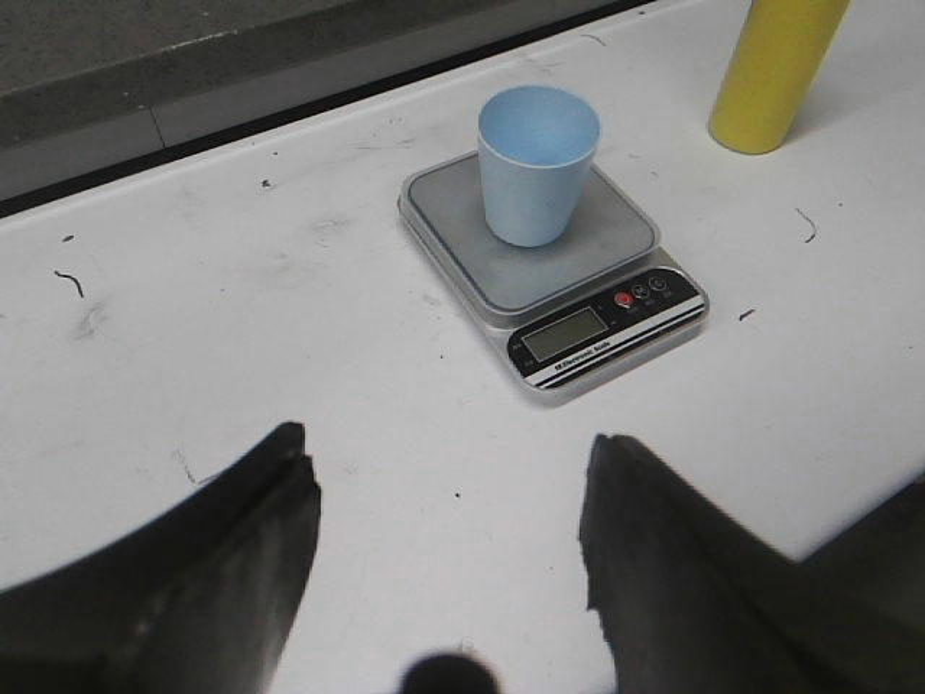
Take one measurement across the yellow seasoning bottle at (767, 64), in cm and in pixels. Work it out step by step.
Real span ≈ 6.0 cm
Endpoints: (736, 50), (808, 83)
Span in pixels = √((808 − 736)² + (83 − 50)²) = 79 px
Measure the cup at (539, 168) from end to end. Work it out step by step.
Real span ≈ 10.0 cm
Endpoints: (539, 86), (539, 245)
Span in pixels = 245 − 86 = 159 px
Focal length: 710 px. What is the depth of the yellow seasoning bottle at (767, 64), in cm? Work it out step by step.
Depth = focal length × real span ÷ span in pixels = 710 × 6.0 ÷ 79 = 53.9 cm
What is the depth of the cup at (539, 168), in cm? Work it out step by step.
Depth = focal length × real span ÷ span in pixels = 710 × 10.0 ÷ 159 = 44.7 cm
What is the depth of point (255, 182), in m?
0.565
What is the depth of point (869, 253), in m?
0.532
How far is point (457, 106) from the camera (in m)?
0.629
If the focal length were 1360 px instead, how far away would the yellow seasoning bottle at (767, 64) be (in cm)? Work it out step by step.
Depth = focal length × real span ÷ span in pixels = 1360 × 6.0 ÷ 79 = 103.3 cm
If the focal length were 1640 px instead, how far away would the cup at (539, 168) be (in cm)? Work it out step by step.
Depth = focal length × real span ÷ span in pixels = 1640 × 10.0 ÷ 159 = 103.1 cm
